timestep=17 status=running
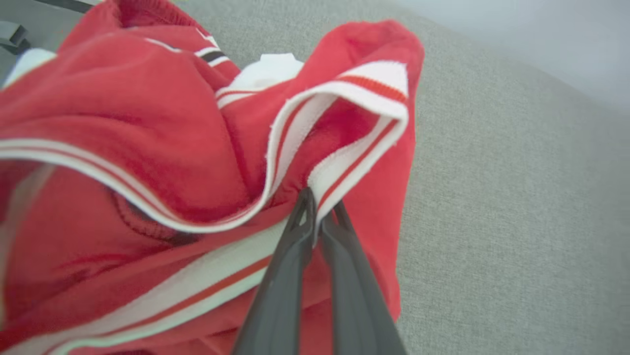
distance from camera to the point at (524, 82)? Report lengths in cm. Around 28 centimeters.
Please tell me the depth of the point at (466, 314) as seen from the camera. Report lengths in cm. Approximately 17 centimeters.
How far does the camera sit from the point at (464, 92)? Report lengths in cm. Close to 24 centimeters.
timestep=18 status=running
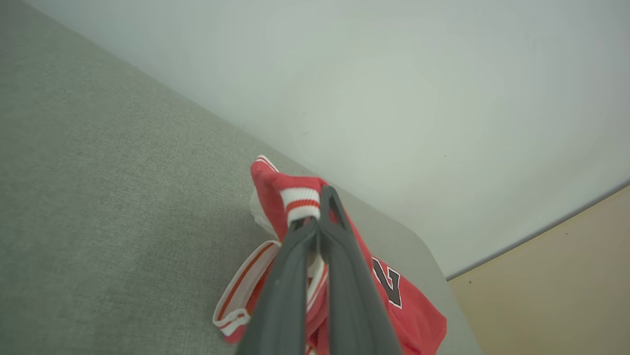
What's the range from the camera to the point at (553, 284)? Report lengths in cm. 82 centimeters.
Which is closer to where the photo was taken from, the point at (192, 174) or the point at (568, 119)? The point at (192, 174) is closest.
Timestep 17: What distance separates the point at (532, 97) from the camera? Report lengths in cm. The point at (532, 97) sits about 27 centimeters away.
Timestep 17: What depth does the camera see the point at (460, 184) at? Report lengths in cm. The point at (460, 184) sits about 20 centimeters away.
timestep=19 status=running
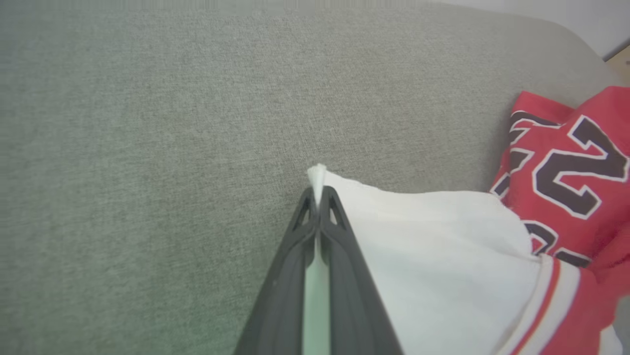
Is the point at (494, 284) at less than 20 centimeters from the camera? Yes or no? Yes
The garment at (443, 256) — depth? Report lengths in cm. Depth: 12 centimeters.
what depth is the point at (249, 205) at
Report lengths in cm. I'd estimate 12 centimeters.
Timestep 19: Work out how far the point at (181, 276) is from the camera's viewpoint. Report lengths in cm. It's 10 centimeters away.
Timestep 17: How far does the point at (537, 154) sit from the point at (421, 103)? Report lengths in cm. Best guess: 13 centimeters.
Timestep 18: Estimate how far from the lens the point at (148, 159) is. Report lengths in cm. About 23 centimeters from the camera.
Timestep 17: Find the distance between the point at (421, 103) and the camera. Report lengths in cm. 22 centimeters or so.
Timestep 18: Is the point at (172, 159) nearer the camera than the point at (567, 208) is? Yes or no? Yes
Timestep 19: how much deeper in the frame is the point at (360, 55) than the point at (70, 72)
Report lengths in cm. The point at (360, 55) is farther by 6 centimeters.
